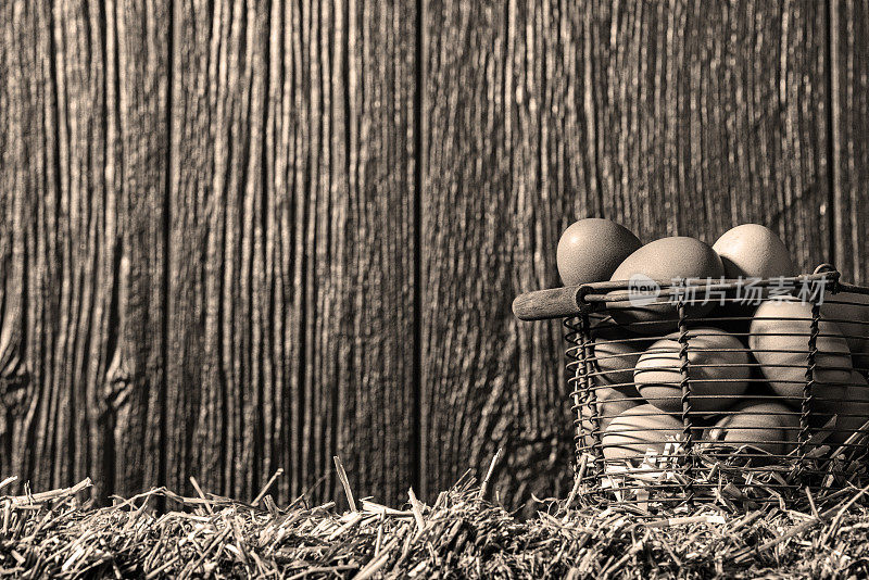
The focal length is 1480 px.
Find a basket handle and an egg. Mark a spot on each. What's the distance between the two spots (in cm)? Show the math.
Basket handle: pixel (548, 303), depth ≈ 72.9 cm
Egg: pixel (703, 372), depth ≈ 68.8 cm
Difference across the image ≈ 7.6 cm
Depth difference = 72.9 - 68.8 = 4.1 cm
Straight-line distance = sqrt(difference across the image^2 + depth difference^2) = sqrt(7.6^2 + 4.1^2) = 8.6 cm
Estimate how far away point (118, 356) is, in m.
0.86
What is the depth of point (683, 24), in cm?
88.7
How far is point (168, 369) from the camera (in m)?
0.86
